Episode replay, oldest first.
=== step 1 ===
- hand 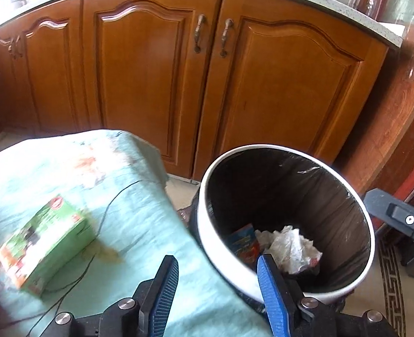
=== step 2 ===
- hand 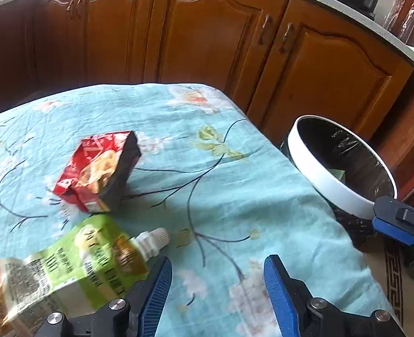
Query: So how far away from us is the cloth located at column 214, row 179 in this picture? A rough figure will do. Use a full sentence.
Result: The cloth located at column 214, row 179 is at a depth of 263 millimetres.
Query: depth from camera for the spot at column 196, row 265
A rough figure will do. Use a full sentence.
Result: The spot at column 196, row 265 sits 188 millimetres from the camera.
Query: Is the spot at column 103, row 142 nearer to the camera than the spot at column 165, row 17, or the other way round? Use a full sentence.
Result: Of the spot at column 165, row 17 and the spot at column 103, row 142, the lower depth value goes to the spot at column 103, row 142.
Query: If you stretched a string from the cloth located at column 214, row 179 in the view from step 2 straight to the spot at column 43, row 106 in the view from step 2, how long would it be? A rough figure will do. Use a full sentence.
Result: The straight-line distance between the cloth located at column 214, row 179 in the view from step 2 and the spot at column 43, row 106 in the view from step 2 is 308 millimetres.
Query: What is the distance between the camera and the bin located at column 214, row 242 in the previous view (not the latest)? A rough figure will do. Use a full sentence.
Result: Measured from the camera, the bin located at column 214, row 242 in the previous view (not the latest) is 186 millimetres away.
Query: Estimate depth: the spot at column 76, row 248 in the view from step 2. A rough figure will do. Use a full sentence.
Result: The distance from the camera to the spot at column 76, row 248 in the view from step 2 is 146 millimetres.
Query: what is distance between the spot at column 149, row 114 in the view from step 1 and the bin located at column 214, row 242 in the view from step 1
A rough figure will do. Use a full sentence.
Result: Taking depth into account, the spot at column 149, row 114 in the view from step 1 and the bin located at column 214, row 242 in the view from step 1 are 645 millimetres apart.
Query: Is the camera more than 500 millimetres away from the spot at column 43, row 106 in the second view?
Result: No.
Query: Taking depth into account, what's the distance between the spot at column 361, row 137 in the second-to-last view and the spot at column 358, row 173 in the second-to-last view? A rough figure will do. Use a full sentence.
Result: The segment joining the spot at column 361, row 137 in the second-to-last view and the spot at column 358, row 173 in the second-to-last view has a length of 129 millimetres.
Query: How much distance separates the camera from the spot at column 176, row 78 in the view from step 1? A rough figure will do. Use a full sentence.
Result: The photo places the spot at column 176, row 78 in the view from step 1 at a depth of 640 millimetres.
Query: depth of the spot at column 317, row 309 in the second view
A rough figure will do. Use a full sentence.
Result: The z-distance from the camera to the spot at column 317, row 309 in the second view is 63 millimetres.
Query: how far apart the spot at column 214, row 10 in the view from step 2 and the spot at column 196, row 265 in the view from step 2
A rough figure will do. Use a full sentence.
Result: As the crow flies, the spot at column 214, row 10 in the view from step 2 to the spot at column 196, row 265 in the view from step 2 is 775 millimetres.
